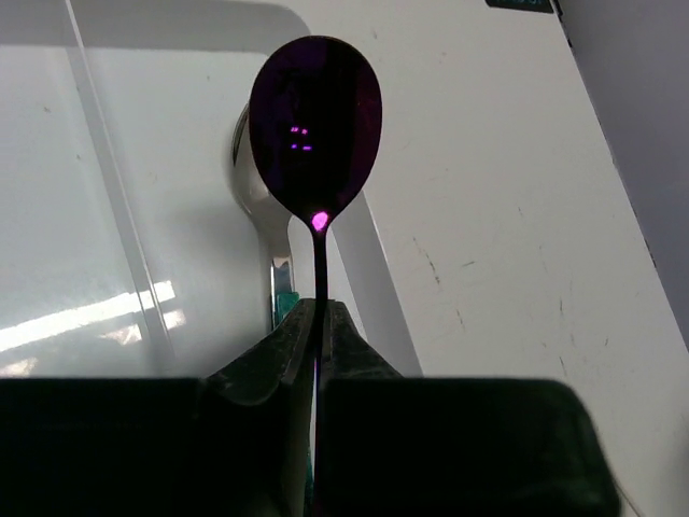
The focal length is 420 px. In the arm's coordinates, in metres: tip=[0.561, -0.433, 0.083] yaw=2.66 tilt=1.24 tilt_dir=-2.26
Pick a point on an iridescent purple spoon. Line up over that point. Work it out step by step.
Iridescent purple spoon: pixel (314, 105)
Going straight down, the gripper lands at: (261, 330)
Gap right in the image: about -0.024 m, after correcting for the viewing angle (in raw pixels, the point is right of the landing spot)
Gap up in the image: about 0.051 m
Image right, in the arm's axes = (cos(yaw), sin(yaw)) = (cos(2.66), sin(2.66)) = (-0.886, 0.463)
Image up, in the arm's axes = (-sin(yaw), cos(yaw)) = (-0.463, -0.886)
Move = gap right * image right + gap up * image up = -0.024 * (-0.886, 0.463) + 0.051 * (-0.463, -0.886) = (-0.002, -0.056) m
New position = tip + move = (0.561, -0.433) + (-0.002, -0.056) = (0.559, -0.489) m
Length of the move = sqrt((-0.002)^2 + (-0.056)^2) = 0.056 m
Lined up before the move (within 0.02 m)? 0.056 >= 0.02, so no
